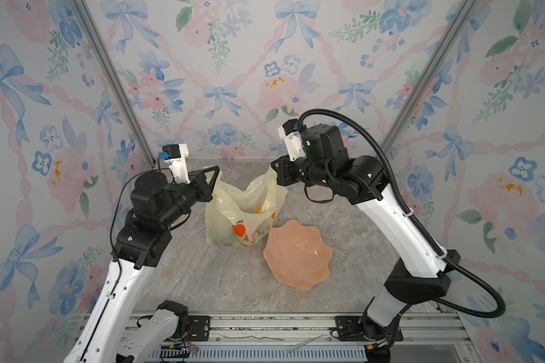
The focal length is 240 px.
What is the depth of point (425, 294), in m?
0.434
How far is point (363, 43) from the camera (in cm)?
85.8
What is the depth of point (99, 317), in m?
0.383
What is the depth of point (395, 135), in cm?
111.8
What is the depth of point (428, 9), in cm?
77.4
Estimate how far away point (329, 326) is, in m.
0.775
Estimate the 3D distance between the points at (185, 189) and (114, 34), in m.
0.697
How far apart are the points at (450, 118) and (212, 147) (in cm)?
98.8
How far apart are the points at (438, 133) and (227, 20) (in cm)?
87.4
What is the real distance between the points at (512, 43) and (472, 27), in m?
0.176
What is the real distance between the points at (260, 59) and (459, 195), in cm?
84.3
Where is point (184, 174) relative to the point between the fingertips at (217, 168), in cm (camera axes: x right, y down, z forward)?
-6.3, 1.9, -8.7
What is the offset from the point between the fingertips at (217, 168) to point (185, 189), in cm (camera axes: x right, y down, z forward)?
-5.9, 5.3, -9.0
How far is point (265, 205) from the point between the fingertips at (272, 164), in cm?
16.3
